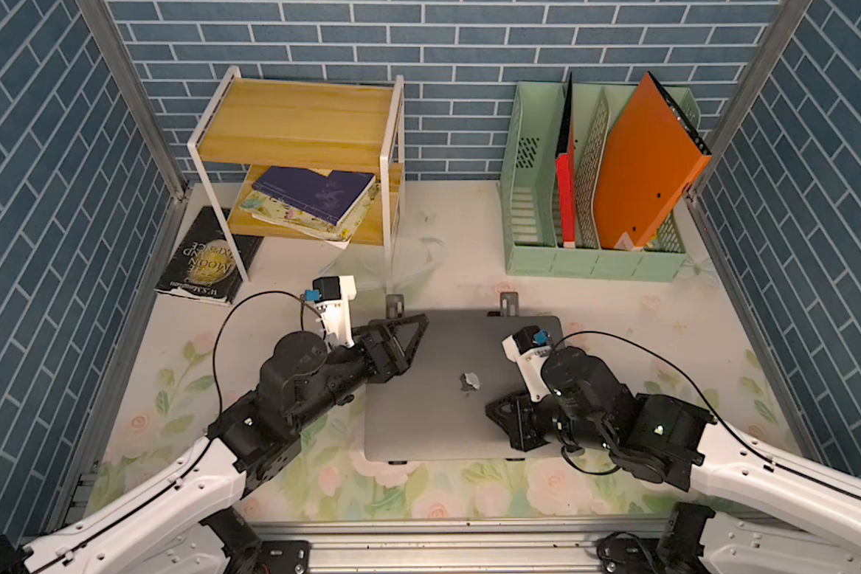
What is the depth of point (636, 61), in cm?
103.9
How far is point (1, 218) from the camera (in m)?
0.733
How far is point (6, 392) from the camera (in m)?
0.743
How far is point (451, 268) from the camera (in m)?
1.092
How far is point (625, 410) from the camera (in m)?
0.593
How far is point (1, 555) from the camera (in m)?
0.424
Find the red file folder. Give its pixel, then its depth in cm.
(565, 152), 86.4 cm
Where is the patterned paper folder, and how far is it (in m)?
(598, 123), 1.066 m
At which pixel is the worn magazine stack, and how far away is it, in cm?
(255, 203), 96.5 cm
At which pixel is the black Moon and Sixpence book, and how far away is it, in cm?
(203, 262), 107.3 cm
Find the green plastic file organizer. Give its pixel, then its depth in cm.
(599, 181), 104.9 cm
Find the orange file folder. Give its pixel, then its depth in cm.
(667, 159), 87.8 cm
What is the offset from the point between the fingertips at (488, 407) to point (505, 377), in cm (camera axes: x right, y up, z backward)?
3.7, 2.0, -8.3
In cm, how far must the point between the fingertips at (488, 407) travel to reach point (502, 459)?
13.3
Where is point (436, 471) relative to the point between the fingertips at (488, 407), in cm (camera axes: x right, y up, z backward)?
-7.2, -12.0, -6.8
